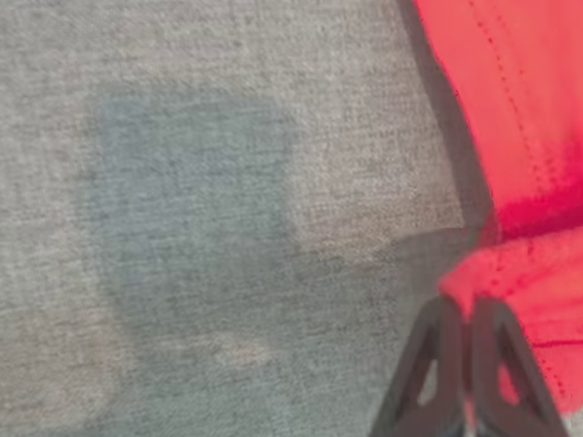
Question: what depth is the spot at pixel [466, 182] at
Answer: 149 millimetres.

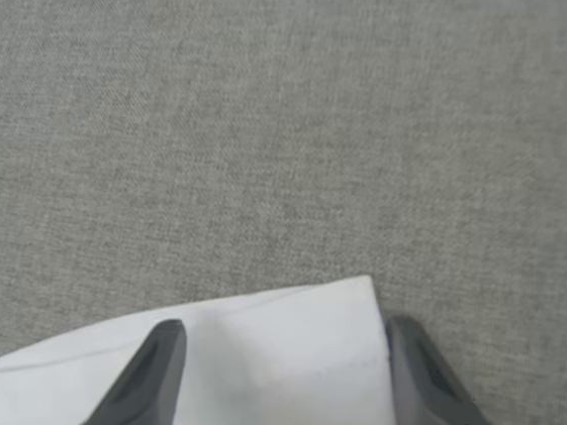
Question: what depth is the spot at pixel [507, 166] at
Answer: 92 millimetres.

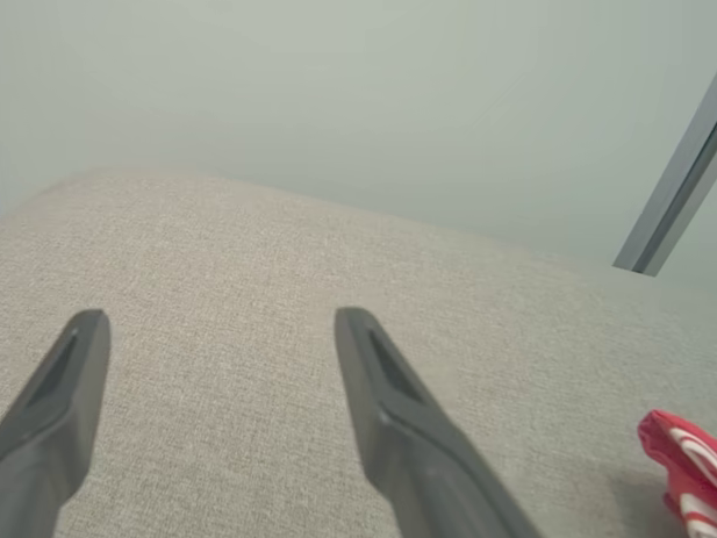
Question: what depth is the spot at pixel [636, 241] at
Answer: 848 millimetres.

